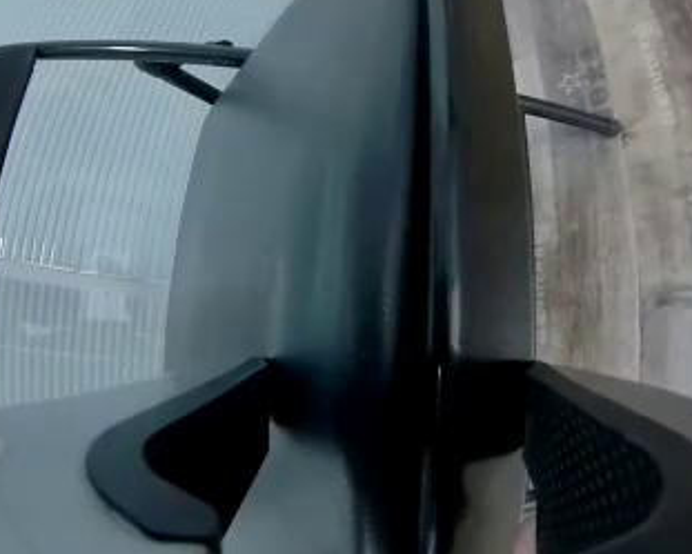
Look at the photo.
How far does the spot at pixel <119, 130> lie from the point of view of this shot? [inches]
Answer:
about 26.6 in
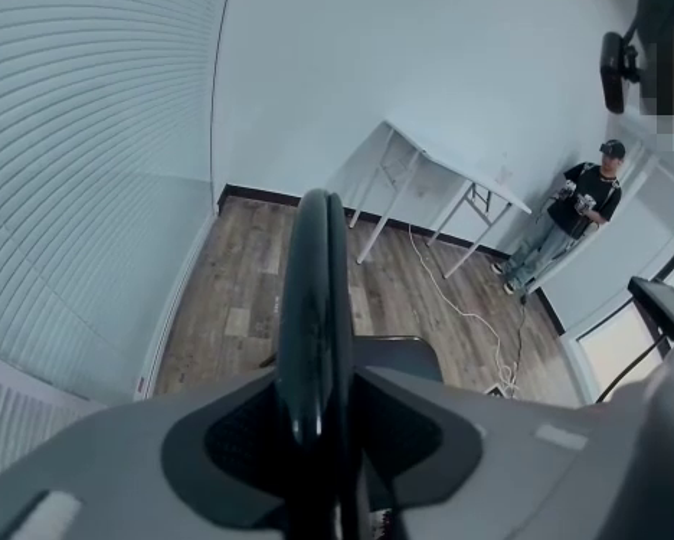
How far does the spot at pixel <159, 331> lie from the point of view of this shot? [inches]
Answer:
about 25.7 in
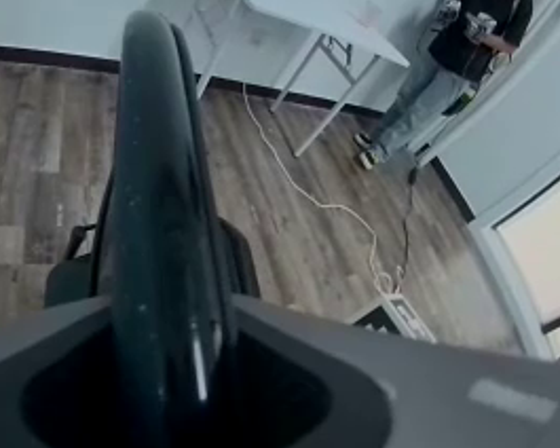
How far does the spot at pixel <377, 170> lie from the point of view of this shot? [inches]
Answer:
about 80.2 in
